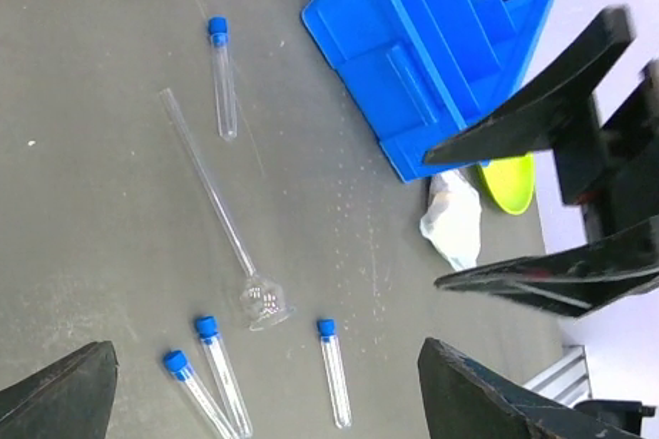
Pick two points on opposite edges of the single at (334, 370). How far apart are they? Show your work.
Physical size ≈ 9.0 cm
Edges: (325, 320), (345, 428)
Size in pixels = sqrt((345 - 325)^2 + (428 - 320)^2) = 110 px
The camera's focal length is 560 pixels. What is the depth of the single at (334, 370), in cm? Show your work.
Distance from the camera = focal length * physical size / size in pixels = 560 * 9.0 / 110 = 45.8 cm
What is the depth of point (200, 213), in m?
0.376
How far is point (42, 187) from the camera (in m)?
0.304
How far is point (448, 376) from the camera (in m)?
0.124
